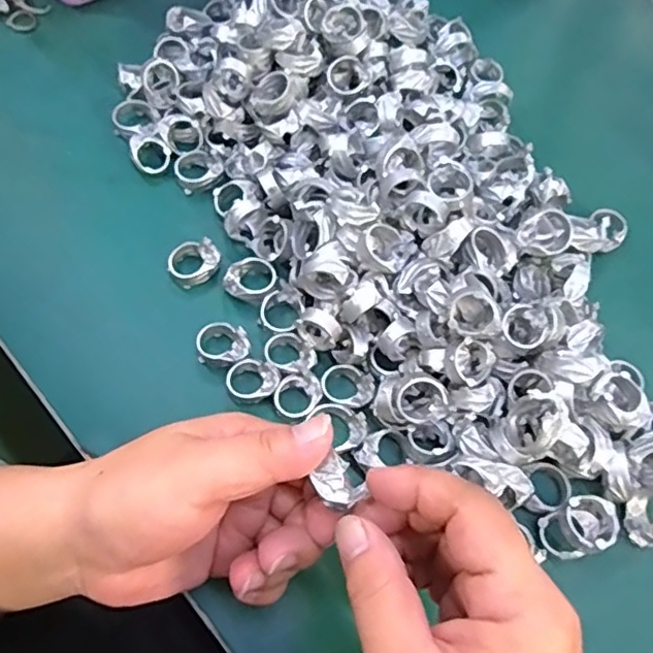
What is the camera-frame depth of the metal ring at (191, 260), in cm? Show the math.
Edge pixels: (167, 263), (221, 263)
Real size across the line of sight ≈ 3.1 cm
Size in pixels = 221 - 167 = 54 px
Focal length ≈ 620 px
Depth = focal length × real size / size in pixels = 620 × 3.1 / 54 = 35.6 cm
